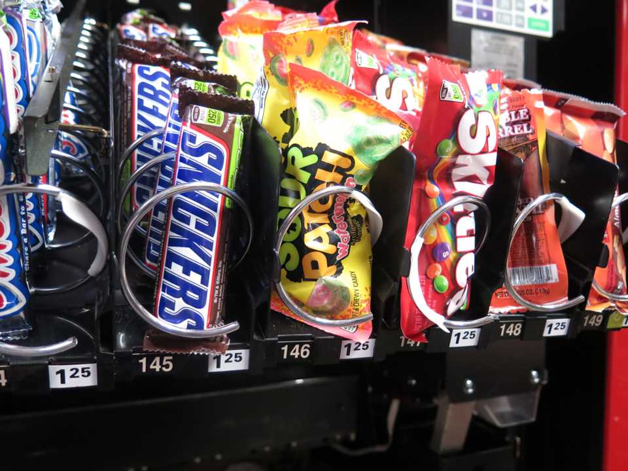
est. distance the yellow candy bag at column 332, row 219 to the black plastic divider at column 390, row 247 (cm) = 4
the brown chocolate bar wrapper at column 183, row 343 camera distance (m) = 0.40
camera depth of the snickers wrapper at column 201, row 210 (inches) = 16
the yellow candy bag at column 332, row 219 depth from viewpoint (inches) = 17
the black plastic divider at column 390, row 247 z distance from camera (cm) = 42
